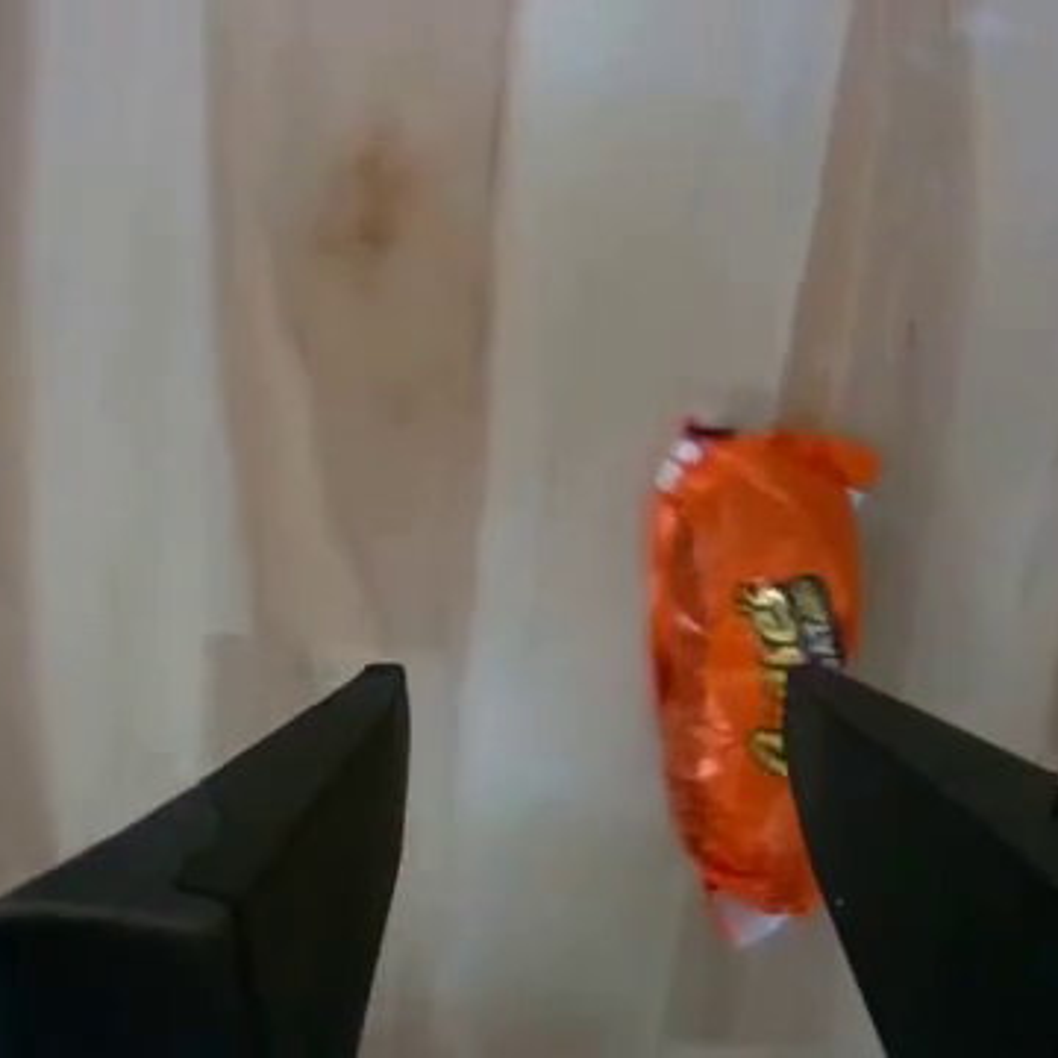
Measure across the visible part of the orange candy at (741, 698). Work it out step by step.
Physical size ≈ 7.2 cm
Endpoints: (721, 893), (770, 431)
Size in the image = √((770 − 721)² + (893 − 431)²) = 465 px
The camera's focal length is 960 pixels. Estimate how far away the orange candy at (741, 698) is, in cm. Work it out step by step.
Depth = focal length × physical size / size in the image = 960 × 7.2 / 465 = 14.9 cm
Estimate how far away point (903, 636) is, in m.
0.16
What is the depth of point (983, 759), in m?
0.08
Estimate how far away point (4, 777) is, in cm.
16.1
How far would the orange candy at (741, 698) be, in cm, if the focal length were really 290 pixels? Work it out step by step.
Depth = focal length × physical size / size in the image = 290 × 7.2 / 465 = 4.5 cm
